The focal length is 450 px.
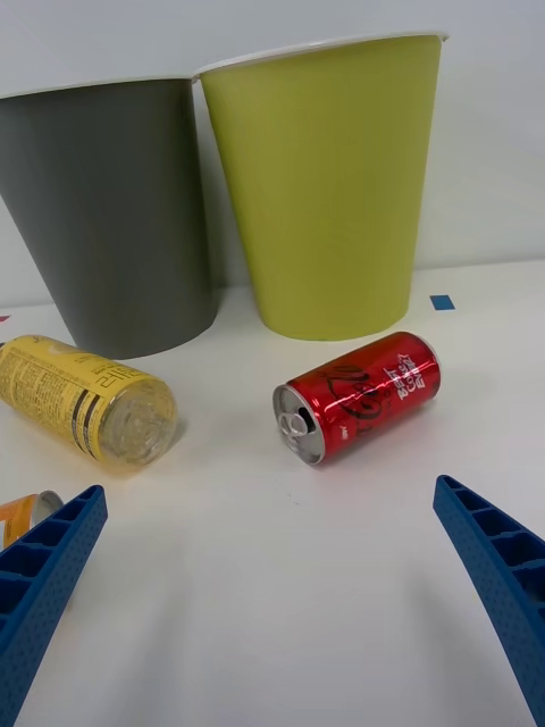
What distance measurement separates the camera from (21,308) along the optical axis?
1.908 feet

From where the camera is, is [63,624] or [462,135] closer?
[63,624]

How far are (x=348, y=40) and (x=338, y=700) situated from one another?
0.357 meters

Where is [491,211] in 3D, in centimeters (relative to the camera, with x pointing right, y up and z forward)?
(25.5, 17.7, 51.1)

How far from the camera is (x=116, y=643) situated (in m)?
0.198

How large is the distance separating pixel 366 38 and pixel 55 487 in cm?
35.5

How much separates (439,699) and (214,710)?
86 millimetres

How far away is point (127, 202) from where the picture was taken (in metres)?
0.364

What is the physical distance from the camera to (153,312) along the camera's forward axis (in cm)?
42.1

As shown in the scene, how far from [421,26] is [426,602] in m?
0.489

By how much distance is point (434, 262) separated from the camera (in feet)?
1.801

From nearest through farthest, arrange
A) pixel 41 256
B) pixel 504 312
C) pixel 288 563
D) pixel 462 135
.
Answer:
pixel 288 563 < pixel 41 256 < pixel 504 312 < pixel 462 135

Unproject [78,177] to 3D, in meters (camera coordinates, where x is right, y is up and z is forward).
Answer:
(-0.148, 0.144, 0.341)

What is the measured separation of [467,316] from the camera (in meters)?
0.428

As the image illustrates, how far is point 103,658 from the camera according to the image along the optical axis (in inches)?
7.58

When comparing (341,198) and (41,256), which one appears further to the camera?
(41,256)

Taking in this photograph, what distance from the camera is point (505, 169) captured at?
19.14 inches

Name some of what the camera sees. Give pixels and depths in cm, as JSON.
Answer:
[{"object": "can", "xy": [358, 393], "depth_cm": 26.5}]
